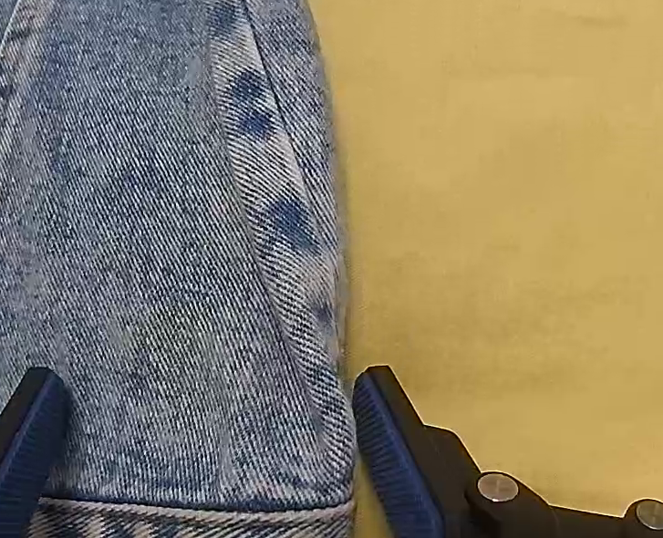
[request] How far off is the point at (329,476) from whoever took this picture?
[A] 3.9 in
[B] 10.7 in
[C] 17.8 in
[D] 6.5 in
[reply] A
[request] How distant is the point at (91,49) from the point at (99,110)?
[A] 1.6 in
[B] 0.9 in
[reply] B
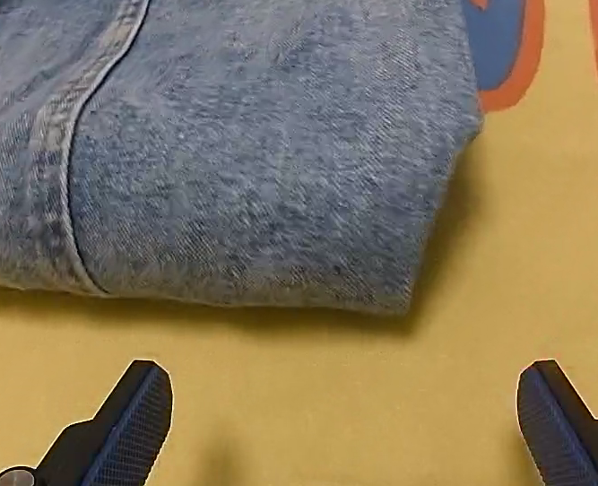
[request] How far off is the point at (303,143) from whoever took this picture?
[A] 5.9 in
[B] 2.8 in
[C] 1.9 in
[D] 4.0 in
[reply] A
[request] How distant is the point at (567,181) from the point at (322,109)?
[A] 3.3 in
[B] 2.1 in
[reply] A
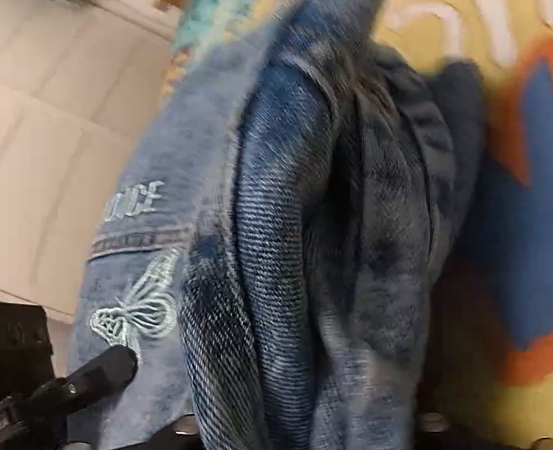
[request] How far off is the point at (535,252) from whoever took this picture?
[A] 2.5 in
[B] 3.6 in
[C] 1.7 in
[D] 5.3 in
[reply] B
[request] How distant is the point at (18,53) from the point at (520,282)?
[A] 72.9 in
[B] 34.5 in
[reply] A
